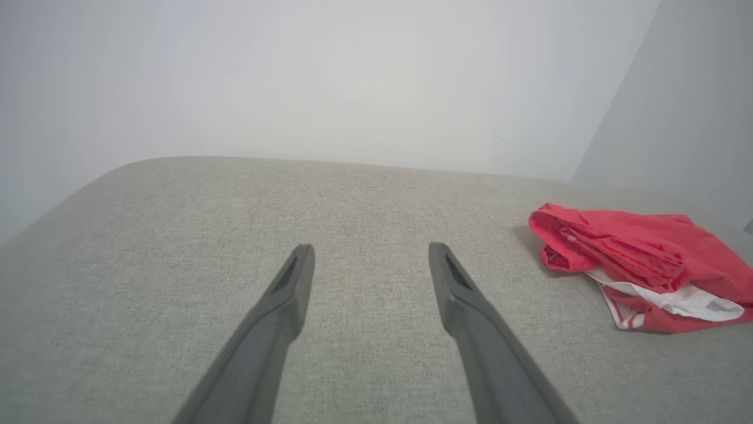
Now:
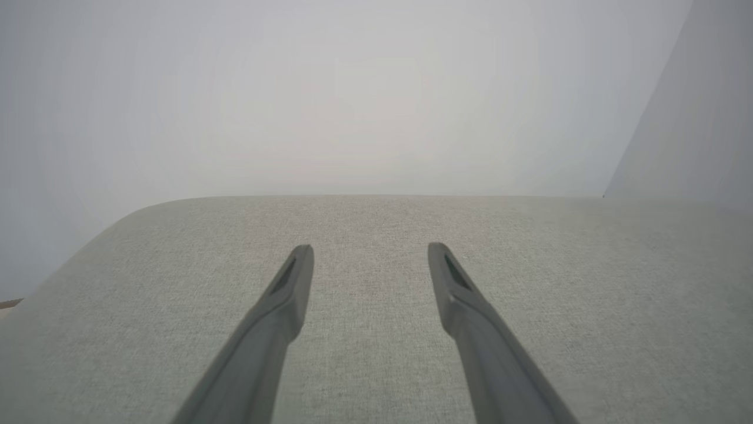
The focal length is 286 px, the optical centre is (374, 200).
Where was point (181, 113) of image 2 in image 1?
[172, 75]
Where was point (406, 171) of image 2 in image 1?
[388, 147]
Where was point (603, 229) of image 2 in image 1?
[556, 201]
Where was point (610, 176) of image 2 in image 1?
[575, 166]
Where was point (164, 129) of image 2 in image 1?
[154, 89]
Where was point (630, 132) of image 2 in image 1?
[595, 126]
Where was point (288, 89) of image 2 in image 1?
[279, 58]
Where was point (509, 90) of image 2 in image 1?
[487, 77]
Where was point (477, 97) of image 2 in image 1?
[459, 81]
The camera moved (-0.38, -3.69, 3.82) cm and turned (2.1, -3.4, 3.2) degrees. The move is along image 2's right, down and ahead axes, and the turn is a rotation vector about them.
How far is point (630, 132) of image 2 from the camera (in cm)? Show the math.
In image 1: (595, 126)
Lens distortion: too large to triangulate
Estimated depth ≈ 63.3 cm
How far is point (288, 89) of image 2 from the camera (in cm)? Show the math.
In image 1: (279, 58)
Lens distortion: small
Without the rotation = (279, 58) rotated by (-2.1, 3.4, -3.2) degrees = (292, 78)
Parallax in y = 78 - 89 = -11 px
Pixels from centre = 78 - 200 = -122 px
Depth = (focal length * move down - pixels from centre * move ahead) / parallax = (286 * (-3.69) - (-122) * 3.82) / (-11) = (-1055.34 - (-466.04)) / (-11) = -589.3 / (-11) = 53.6 cm
